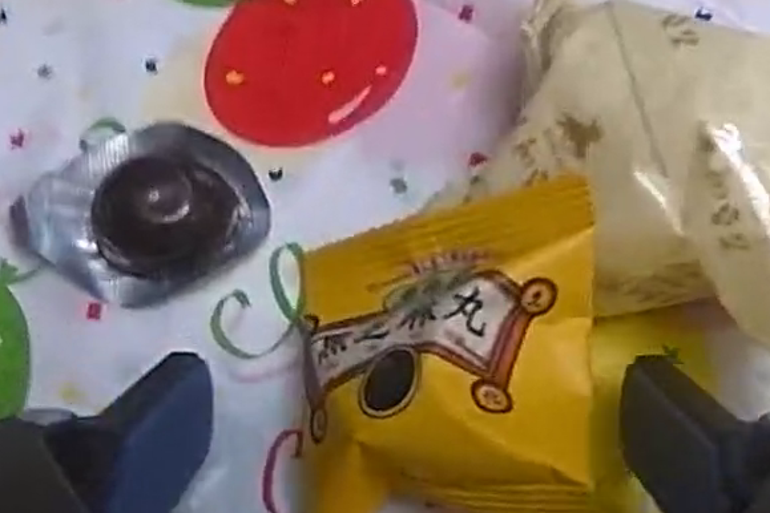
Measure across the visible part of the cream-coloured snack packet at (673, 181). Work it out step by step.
Physical span ≈ 4.9 cm
Opposite edges: (650, 307), (703, 21)
Span in pixels = √((703 - 650)² + (307 - 21)²) = 291 px
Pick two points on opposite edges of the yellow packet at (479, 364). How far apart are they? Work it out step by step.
Physical span ≈ 4.0 cm
Opposite edges: (308, 382), (588, 354)
Span in pixels = √((588 - 308)² + (382 - 354)²) = 281 px
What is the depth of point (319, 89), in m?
0.201
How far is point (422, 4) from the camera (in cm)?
21.2
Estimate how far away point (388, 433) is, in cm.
13.0
